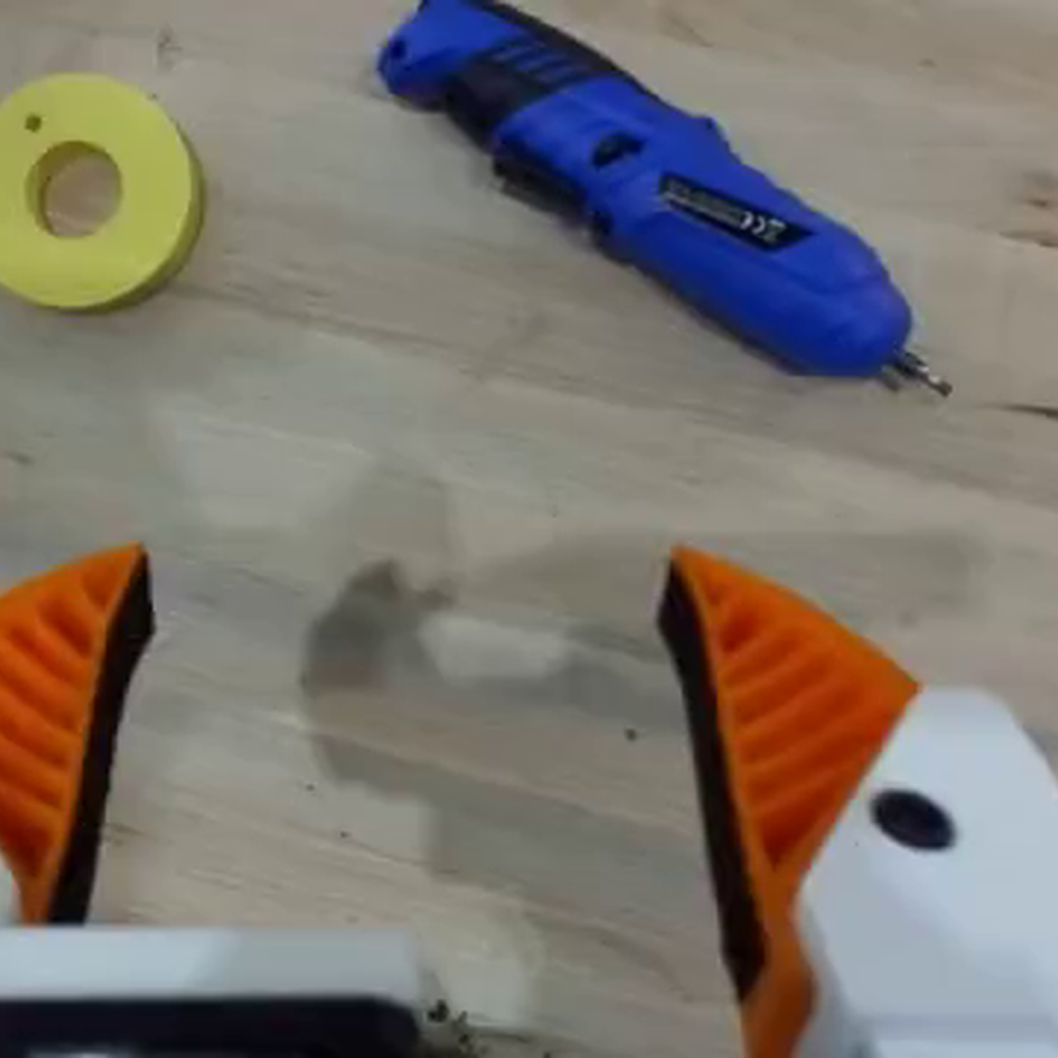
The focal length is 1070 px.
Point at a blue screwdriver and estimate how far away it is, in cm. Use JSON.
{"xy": [630, 163], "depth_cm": 36.7}
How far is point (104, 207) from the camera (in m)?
0.41
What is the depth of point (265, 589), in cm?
40.9
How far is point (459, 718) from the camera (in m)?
0.40
